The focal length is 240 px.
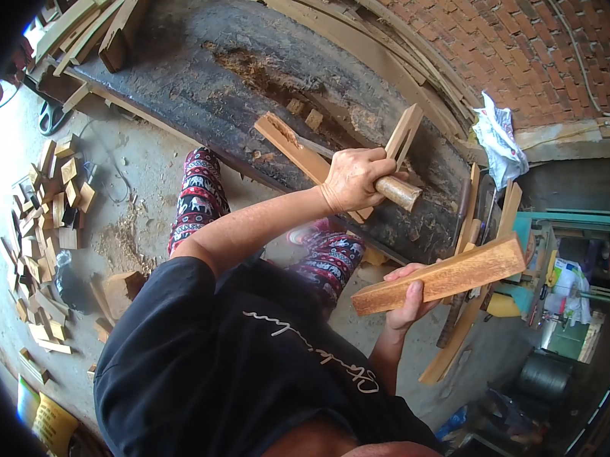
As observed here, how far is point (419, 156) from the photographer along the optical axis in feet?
1.802

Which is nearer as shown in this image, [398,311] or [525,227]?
[398,311]

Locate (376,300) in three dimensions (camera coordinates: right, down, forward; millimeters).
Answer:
(112, 116, 351)

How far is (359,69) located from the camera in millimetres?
482

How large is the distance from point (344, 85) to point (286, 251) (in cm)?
83.8

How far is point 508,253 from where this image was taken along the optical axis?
184 millimetres

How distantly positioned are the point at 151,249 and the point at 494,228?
4.898 ft

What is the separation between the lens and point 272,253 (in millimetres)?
1148

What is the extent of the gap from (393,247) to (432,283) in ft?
0.856

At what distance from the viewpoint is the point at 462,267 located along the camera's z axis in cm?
23.2

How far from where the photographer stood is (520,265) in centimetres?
17.3

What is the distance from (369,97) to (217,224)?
0.457 meters

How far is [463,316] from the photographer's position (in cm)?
61.7

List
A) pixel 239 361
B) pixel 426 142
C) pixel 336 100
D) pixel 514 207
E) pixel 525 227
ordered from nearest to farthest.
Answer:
pixel 239 361, pixel 336 100, pixel 426 142, pixel 514 207, pixel 525 227

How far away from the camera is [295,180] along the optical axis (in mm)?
445

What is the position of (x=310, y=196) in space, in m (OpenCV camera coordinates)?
(0.007, -0.045, 0.328)

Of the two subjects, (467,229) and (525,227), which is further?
(525,227)

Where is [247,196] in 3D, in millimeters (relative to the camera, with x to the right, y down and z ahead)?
(-272, -150, 1084)

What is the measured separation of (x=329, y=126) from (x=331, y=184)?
1.394ft

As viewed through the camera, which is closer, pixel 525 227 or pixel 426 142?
pixel 426 142

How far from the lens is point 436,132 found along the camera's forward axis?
1.859 ft

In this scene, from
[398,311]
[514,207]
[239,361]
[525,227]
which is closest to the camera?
[239,361]

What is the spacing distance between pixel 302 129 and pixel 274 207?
0.716ft
